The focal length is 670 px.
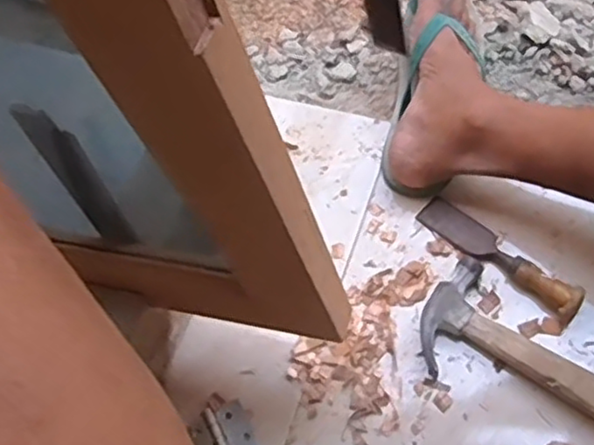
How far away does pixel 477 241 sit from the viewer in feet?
2.26

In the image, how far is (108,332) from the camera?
183 millimetres

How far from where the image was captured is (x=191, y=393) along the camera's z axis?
681 mm

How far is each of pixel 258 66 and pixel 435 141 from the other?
30.7cm

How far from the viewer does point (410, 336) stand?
2.191 feet

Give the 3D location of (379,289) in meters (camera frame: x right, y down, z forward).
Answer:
(0.088, 0.070, 0.694)

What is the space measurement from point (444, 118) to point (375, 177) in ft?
0.40

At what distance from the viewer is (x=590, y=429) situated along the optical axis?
1.957ft

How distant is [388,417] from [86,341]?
511 millimetres

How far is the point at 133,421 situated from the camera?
0.542ft

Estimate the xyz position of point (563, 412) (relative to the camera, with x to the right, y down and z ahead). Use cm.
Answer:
(25.5, 18.3, 60.8)

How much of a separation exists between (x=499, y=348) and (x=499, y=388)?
40mm

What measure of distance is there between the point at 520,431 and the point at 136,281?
0.37 m

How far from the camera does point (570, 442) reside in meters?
0.59

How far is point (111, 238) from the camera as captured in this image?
0.60 m

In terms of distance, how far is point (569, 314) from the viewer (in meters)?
0.63

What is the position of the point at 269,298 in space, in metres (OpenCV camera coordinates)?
(-0.017, 0.060, 0.547)

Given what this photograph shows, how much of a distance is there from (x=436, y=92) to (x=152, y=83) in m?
0.41
